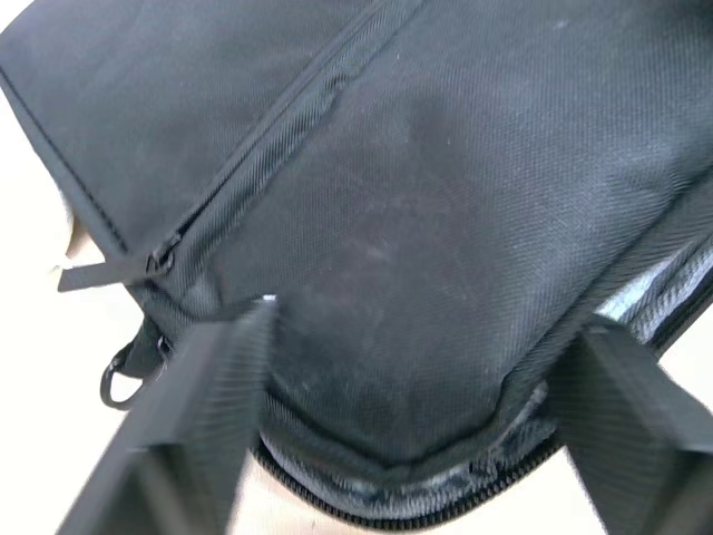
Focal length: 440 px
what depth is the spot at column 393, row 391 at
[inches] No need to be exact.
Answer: 3 inches
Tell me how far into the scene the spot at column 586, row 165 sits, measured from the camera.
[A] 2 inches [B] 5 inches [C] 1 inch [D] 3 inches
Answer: D
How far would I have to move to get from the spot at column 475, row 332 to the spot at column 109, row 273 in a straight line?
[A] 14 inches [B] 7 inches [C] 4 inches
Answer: C
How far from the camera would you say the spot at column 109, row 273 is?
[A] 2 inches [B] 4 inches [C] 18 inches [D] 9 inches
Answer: B
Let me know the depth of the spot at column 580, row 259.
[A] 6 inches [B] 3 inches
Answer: B
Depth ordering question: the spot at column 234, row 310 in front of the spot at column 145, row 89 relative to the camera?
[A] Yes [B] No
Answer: A
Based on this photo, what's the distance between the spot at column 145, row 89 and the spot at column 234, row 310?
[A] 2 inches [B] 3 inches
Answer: B
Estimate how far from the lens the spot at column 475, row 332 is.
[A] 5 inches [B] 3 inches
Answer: B
